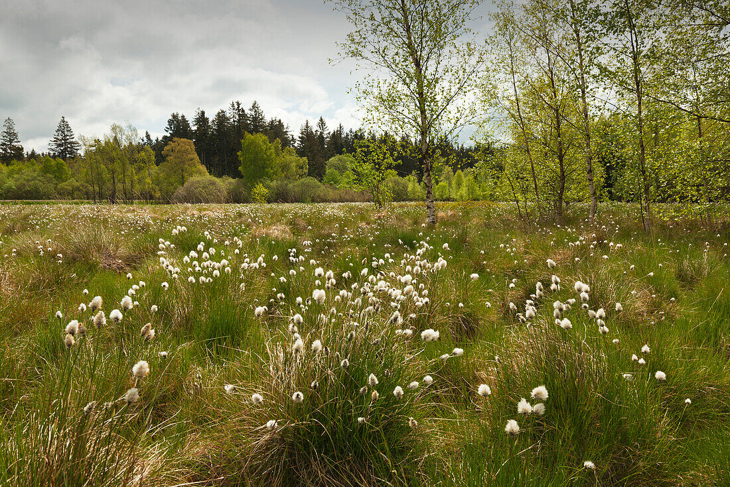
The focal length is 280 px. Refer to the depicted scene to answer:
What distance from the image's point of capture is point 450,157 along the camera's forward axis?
1242 cm

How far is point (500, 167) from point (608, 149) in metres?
4.02

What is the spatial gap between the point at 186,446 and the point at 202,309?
1.77m

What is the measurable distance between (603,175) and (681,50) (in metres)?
12.2

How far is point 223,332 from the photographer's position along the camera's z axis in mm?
3072

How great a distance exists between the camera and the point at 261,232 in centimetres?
859

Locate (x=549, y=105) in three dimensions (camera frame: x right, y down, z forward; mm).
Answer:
(7767, -5793, 11773)

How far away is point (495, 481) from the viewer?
132 centimetres

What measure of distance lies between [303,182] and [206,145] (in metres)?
47.3

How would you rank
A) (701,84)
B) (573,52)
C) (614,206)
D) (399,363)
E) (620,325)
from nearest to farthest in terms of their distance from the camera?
(399,363) → (620,325) → (701,84) → (573,52) → (614,206)

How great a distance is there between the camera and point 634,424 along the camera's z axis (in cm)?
172

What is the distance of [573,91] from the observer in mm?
10836

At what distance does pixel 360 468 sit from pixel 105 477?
47.5 inches

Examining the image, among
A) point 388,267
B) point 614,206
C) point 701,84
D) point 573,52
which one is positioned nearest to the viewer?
point 388,267

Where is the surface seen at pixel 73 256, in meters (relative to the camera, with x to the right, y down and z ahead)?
(-5.78, 0.25, 5.54)

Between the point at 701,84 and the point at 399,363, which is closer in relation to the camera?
the point at 399,363

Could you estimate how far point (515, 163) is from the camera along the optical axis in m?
12.2

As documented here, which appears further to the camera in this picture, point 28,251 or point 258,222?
point 258,222

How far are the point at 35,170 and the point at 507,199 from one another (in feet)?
275

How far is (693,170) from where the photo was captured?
7691 mm

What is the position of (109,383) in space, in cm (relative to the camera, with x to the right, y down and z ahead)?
(-173, 95, 189)

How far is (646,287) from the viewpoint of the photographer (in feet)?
14.9
